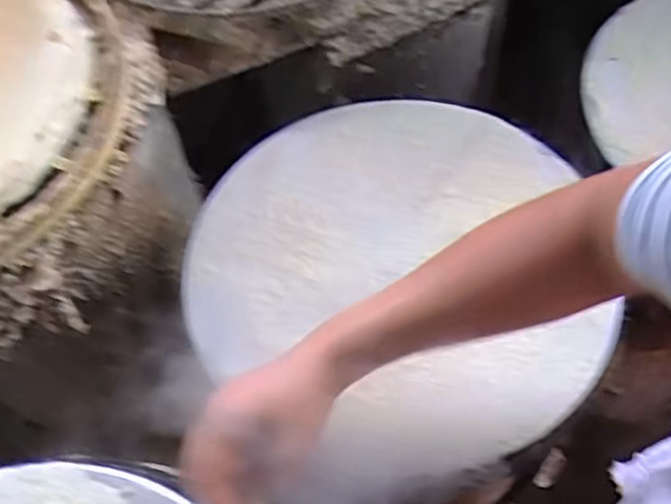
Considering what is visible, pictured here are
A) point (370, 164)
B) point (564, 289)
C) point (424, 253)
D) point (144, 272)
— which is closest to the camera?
point (564, 289)

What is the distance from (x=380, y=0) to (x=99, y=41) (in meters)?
0.296

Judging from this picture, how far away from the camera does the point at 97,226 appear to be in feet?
2.123

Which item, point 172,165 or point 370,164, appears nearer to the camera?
point 370,164

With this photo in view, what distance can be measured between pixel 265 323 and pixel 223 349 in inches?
1.54

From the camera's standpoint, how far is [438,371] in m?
0.523

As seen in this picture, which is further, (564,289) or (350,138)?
(350,138)

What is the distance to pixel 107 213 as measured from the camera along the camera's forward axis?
646mm

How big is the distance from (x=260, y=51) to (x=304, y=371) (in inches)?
16.37

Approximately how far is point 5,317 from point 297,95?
0.405 m

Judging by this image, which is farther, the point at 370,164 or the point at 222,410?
the point at 370,164

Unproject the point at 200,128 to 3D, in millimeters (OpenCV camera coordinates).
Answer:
(-176, -161, 925)

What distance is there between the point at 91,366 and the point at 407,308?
512 millimetres

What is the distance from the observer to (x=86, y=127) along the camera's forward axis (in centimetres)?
59.1

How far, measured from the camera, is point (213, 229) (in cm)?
61.5

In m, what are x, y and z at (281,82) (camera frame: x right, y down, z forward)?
(-0.061, -0.198, 0.819)

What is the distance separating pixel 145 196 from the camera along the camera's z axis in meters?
0.693

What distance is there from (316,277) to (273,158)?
0.425 feet

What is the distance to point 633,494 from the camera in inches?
10.61

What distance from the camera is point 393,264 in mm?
574

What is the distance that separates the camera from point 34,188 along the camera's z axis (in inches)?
21.49

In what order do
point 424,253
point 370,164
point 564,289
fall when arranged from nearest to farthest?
point 564,289 < point 424,253 < point 370,164

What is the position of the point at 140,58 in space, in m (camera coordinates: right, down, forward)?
(-0.170, -0.170, 0.629)
